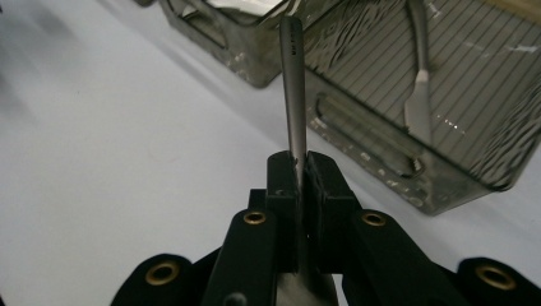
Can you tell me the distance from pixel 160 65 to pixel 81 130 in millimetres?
101

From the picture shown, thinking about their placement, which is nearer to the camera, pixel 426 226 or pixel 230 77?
pixel 426 226

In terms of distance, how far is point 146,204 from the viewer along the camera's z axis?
0.762 feet

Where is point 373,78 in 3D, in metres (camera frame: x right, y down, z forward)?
(0.098, -0.071, 0.264)

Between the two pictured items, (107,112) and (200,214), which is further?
(107,112)

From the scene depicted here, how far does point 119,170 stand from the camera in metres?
0.25

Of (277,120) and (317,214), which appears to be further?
(277,120)

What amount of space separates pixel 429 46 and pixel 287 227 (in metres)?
0.28

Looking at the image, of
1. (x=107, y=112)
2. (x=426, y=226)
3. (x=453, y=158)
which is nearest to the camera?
(x=426, y=226)

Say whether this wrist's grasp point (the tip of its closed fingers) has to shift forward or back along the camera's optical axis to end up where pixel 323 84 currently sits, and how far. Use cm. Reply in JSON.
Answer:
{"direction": "forward", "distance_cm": 7.1}

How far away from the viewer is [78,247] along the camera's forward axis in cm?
22.2

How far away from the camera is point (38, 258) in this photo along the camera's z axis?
0.724 feet

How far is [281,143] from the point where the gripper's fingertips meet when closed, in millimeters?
134

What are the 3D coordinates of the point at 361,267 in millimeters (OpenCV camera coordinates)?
(20, 25, 61)

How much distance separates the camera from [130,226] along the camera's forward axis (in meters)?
0.23

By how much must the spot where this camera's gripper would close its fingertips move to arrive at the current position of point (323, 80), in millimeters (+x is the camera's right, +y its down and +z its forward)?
(26, -54, 68)

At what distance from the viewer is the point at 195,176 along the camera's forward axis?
239mm

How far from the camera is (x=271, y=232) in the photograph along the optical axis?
0.06m

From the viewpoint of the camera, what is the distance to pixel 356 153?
22.0 cm

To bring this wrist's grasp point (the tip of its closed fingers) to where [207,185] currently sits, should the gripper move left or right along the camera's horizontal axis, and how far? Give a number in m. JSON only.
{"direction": "left", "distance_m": 0.062}

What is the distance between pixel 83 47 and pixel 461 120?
39.6 cm

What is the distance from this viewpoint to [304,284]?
0.08 meters

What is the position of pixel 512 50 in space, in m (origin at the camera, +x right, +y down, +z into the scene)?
(0.233, -0.099, 0.265)

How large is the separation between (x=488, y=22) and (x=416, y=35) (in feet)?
0.25

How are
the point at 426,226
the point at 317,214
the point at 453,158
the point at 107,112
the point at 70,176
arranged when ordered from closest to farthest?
the point at 317,214, the point at 426,226, the point at 453,158, the point at 70,176, the point at 107,112

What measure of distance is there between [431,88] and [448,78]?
2.1 centimetres

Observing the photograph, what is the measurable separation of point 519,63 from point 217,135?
29.1 cm
